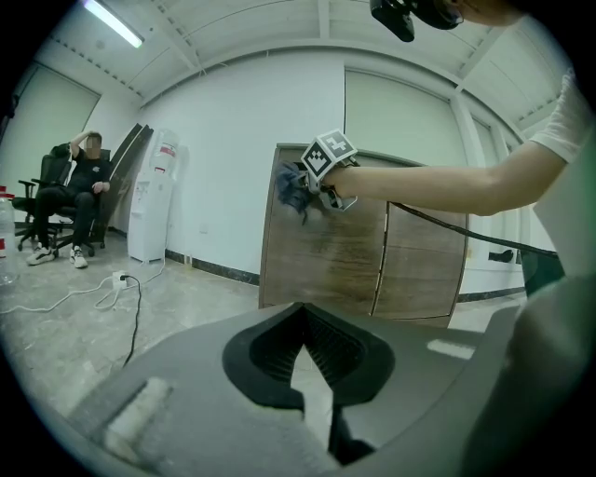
Where along the depth axis is the spot at pixel (269, 121), counting from the camera? Answer: about 0.973m
Please tell me the depth of the cloth located at (292, 189) as seen from the camera. Answer: about 0.395m
Say how far the spot at pixel (230, 183) is from the cloth located at (292, 189). Answer: about 0.854m
How much is the distance from the spot at pixel (182, 152) to the spot at pixel (386, 286)? Answer: about 1.925m
